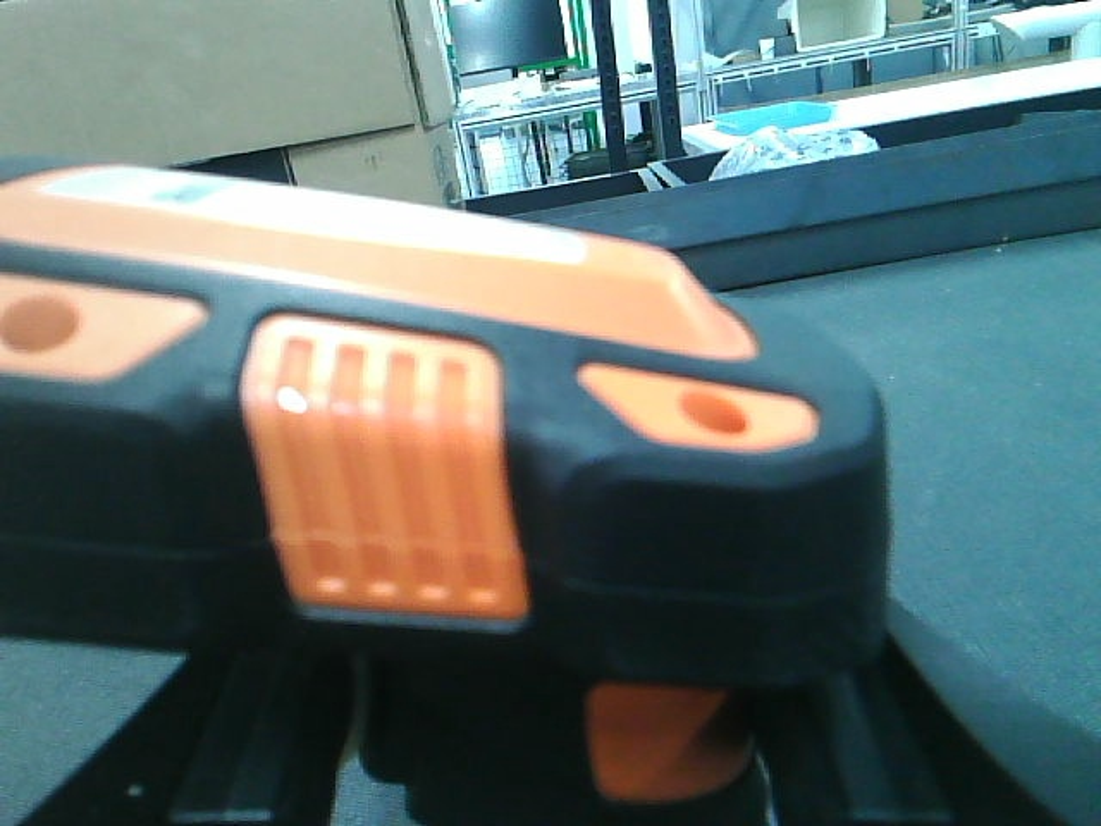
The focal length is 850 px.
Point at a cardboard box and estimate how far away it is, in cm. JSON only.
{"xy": [403, 164], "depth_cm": 69.9}
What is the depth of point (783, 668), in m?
0.073
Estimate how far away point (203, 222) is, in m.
0.077
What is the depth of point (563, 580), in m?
0.072
